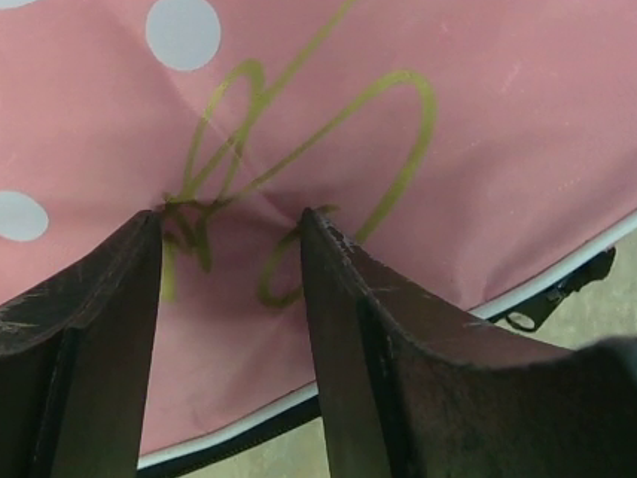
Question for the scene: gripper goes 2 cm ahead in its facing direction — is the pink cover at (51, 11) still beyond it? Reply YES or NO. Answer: YES.
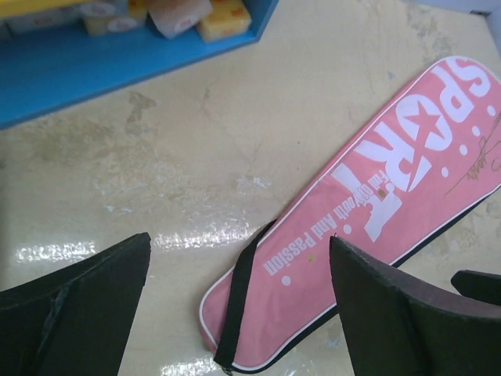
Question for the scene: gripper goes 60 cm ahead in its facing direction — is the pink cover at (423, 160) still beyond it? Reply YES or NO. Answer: NO.
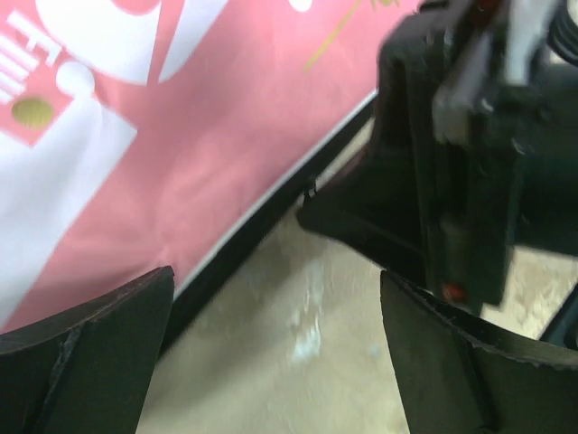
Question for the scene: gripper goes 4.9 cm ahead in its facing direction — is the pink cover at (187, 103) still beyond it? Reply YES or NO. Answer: YES.
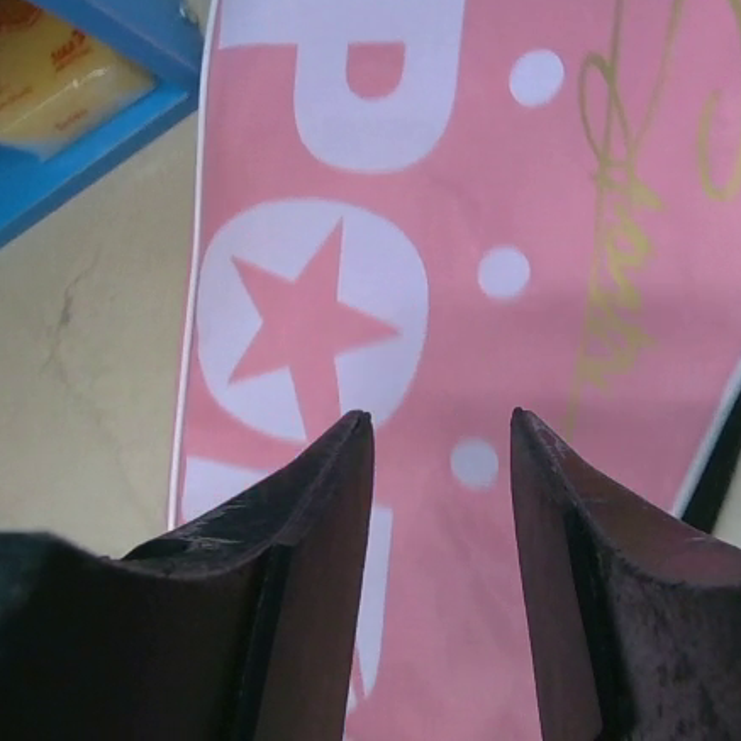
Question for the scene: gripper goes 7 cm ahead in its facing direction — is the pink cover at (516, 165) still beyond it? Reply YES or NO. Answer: YES.
